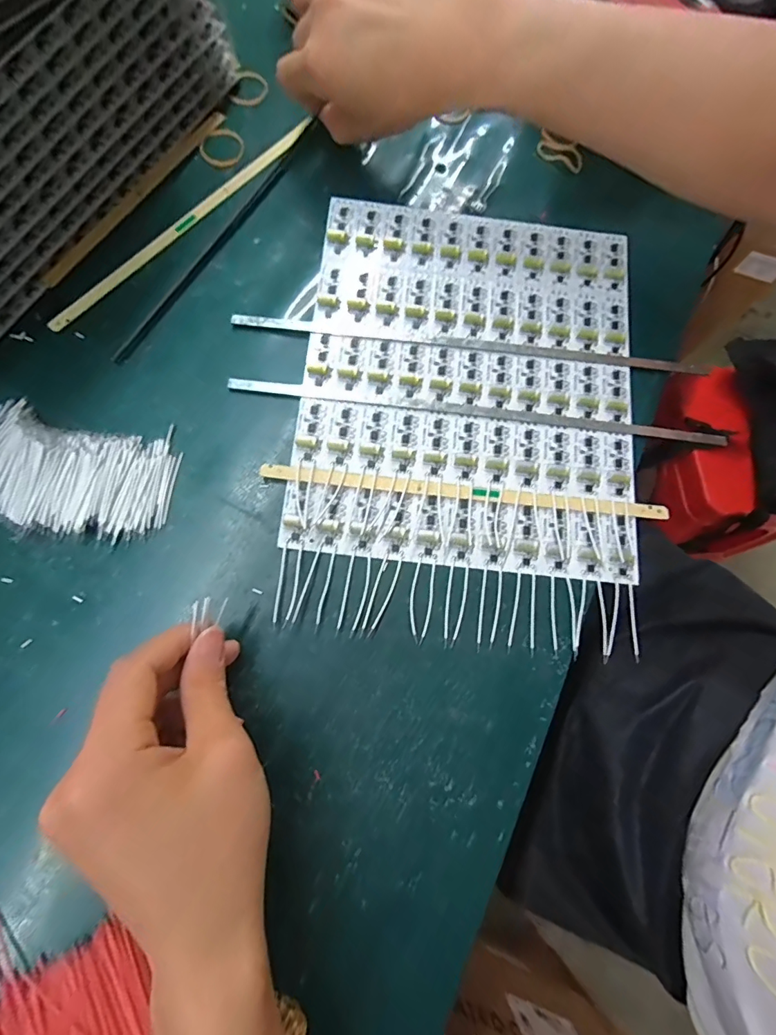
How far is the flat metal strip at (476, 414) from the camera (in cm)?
26.5
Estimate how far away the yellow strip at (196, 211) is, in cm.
28.9
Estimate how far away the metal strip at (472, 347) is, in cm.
27.6
